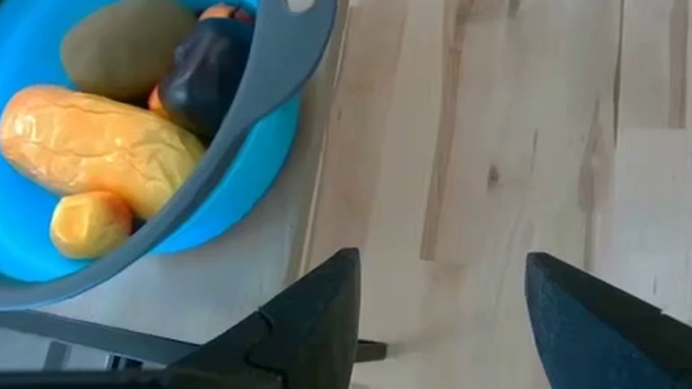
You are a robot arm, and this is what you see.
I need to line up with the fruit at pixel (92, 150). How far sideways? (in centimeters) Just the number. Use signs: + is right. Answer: -14.4
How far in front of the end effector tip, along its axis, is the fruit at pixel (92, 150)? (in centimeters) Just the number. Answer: 10.7
